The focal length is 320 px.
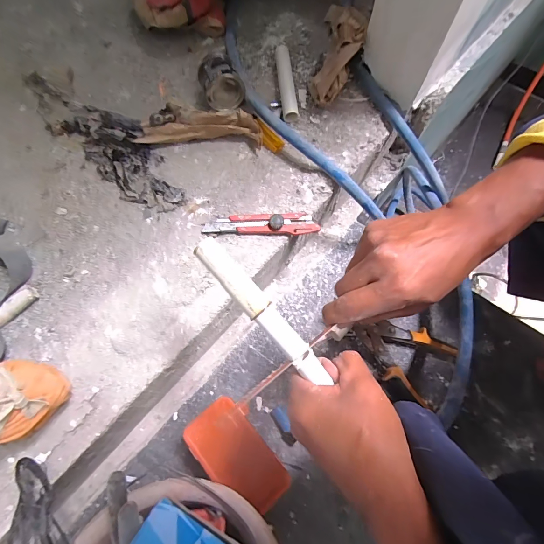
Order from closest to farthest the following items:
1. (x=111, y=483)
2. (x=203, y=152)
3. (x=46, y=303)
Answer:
(x=111, y=483), (x=46, y=303), (x=203, y=152)

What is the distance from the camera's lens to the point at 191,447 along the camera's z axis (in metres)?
0.426

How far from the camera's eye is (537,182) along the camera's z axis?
260 millimetres

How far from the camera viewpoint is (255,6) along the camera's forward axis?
2.085ft

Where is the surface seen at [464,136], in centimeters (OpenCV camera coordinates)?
(77.6, -54.6, 127.6)

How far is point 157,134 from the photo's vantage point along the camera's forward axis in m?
0.499

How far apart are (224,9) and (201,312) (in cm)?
57.1

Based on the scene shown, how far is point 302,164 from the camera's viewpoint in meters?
0.518

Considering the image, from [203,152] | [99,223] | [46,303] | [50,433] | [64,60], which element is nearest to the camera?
[50,433]

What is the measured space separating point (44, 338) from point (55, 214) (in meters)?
0.187

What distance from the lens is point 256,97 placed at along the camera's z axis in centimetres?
51.9

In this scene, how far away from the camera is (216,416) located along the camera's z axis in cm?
43.8

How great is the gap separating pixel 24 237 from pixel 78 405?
0.840 feet

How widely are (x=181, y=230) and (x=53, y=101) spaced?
349mm

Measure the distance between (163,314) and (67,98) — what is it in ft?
1.411

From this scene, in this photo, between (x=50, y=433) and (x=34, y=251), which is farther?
(x=34, y=251)

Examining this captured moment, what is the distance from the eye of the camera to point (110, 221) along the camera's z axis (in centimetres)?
47.1

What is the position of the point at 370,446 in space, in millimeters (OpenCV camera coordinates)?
(69, 122, 221)

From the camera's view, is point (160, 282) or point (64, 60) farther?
point (64, 60)

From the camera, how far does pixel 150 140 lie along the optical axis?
0.504 meters

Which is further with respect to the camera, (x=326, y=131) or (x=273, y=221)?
(x=326, y=131)

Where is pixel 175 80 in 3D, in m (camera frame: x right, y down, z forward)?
(-0.176, -0.348, 0.576)

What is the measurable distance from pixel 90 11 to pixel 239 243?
62.4cm
